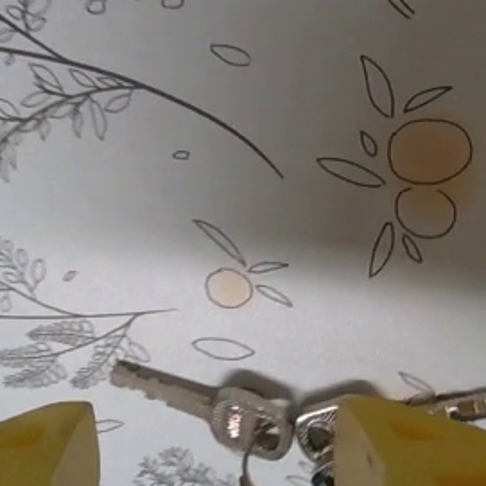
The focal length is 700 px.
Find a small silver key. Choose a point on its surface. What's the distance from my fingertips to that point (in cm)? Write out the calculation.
Where the fingertips would meet: pixel (216, 431), depth ~ 9.3 cm
Small silver key: pixel (244, 420), depth ~ 13.2 cm
Forward = object depth - fingertip depth = 13.2 - 9.3 = 3.9 cm
Right of the fingertips ~ 0.6 cm
Down from the fingertips ~ 1.3 cm
Straight-line distance = sqrt(forward**2 + right**2 + down**2) = sqrt(3.9**2 + 0.6**2 + 1.3**2) = 4.2 cm
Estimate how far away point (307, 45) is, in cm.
11.2
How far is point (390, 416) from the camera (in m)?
0.082
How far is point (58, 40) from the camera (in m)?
0.124
